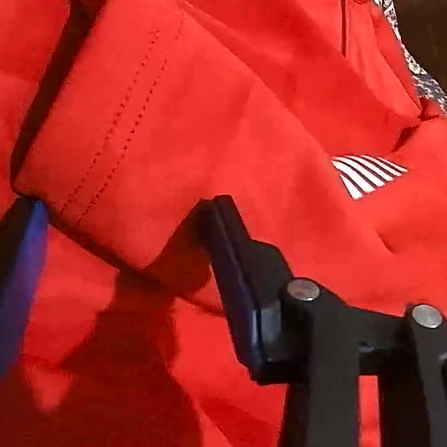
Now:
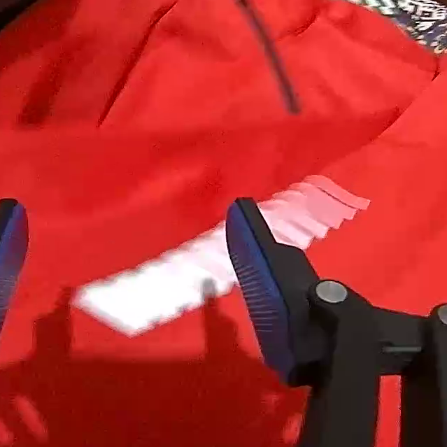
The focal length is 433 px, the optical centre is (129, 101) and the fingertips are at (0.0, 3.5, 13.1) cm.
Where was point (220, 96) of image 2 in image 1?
[314, 5]
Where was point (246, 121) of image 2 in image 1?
[320, 35]
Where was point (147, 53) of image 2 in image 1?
out of view
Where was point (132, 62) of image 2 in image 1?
out of view
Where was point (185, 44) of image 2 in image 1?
out of view
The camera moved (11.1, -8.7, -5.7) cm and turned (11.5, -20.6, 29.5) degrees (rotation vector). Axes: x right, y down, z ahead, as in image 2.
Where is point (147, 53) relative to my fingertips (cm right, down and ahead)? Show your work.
Same point in image 1: out of view, so can't triangulate
Estimated depth: about 27.4 cm
Right of the camera = (x - centre x) * depth / focal length = (147 - 129) * 27.4 / 433 = 1.1 cm
Down from the camera = (y - centre y) * depth / focal length = (53 - 101) * 27.4 / 433 = -3.0 cm
Offset = (right, down, depth) - fingertips = (1.1, -3.0, 27.4) - (0.0, 3.5, 13.1) = (1.1, -6.5, 14.3) cm
Between the fingers? no
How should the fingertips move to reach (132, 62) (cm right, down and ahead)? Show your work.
Same point in image 1: out of view, so can't triangulate
Estimated depth: about 26.5 cm
Right of the camera = (x - centre x) * depth / focal length = (132 - 129) * 26.5 / 433 = 0.2 cm
Down from the camera = (y - centre y) * depth / focal length = (62 - 101) * 26.5 / 433 = -2.4 cm
Offset = (right, down, depth) - fingertips = (0.2, -2.4, 26.5) - (0.0, 3.5, 13.1) = (0.2, -5.9, 13.4) cm
Between the fingers? no
